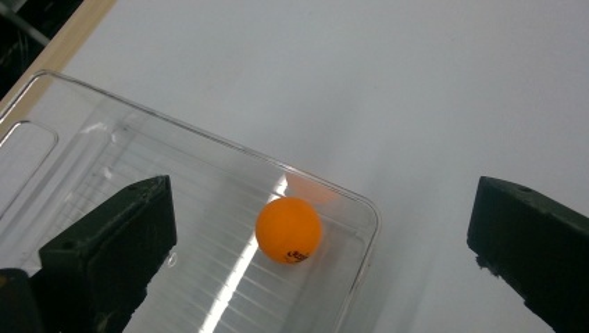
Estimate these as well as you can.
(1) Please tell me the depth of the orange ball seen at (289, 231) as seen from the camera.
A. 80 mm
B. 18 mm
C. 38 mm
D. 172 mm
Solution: D
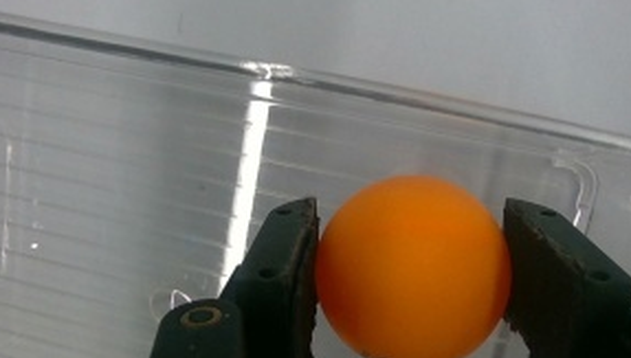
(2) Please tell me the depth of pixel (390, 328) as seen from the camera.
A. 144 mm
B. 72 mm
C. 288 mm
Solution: B
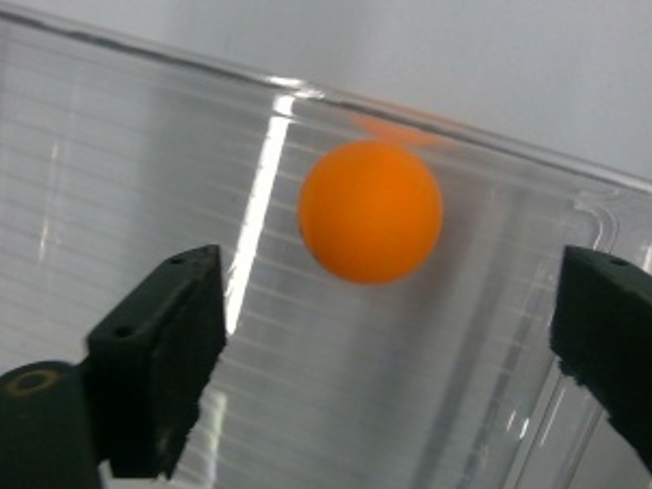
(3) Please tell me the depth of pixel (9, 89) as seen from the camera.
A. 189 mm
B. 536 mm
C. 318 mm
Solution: A
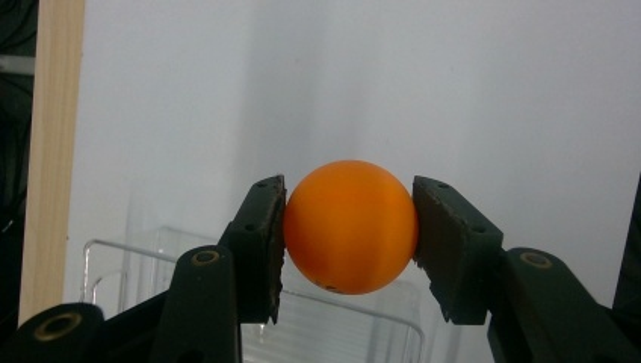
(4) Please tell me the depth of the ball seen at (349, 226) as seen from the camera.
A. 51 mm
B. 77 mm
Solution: B
